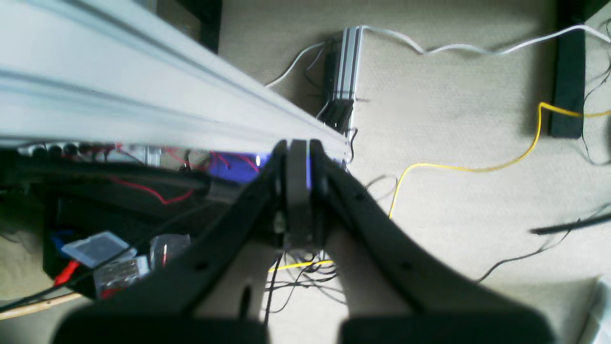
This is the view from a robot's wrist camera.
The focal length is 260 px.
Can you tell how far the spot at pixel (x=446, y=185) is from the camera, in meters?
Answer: Estimated at 0.790 m.
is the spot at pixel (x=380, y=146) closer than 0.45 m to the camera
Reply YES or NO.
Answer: NO.
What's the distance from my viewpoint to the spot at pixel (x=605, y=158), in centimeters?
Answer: 68.5 cm or so.
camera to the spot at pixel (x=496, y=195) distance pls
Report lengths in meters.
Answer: Looks like 0.757 m.
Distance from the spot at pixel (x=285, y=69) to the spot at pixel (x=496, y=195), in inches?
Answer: I get 29.9 in.
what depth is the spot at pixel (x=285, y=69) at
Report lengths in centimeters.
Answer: Roughly 89.2 cm.
